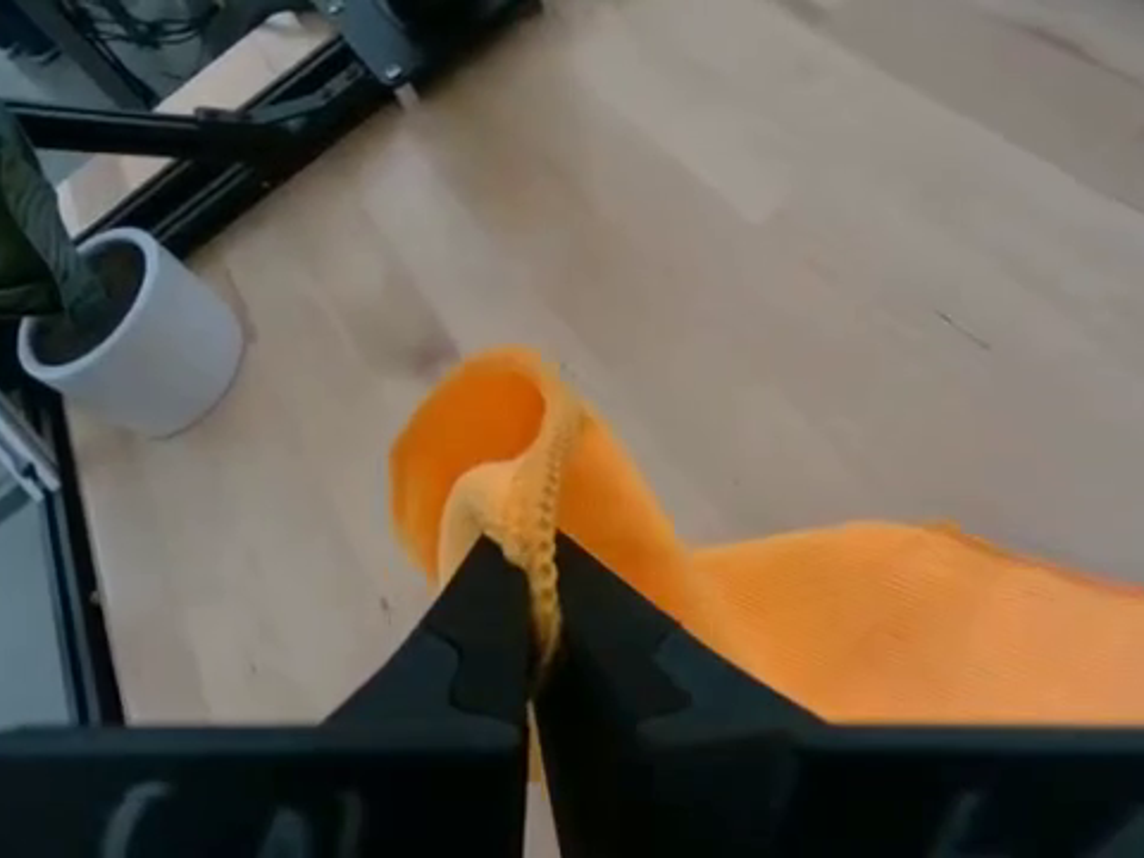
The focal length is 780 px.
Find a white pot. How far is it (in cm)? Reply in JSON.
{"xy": [156, 372], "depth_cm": 40.4}
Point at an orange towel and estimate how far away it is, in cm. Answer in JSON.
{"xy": [906, 628], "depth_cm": 25.1}
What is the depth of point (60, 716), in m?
0.386
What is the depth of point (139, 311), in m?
0.383
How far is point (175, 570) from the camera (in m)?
0.401
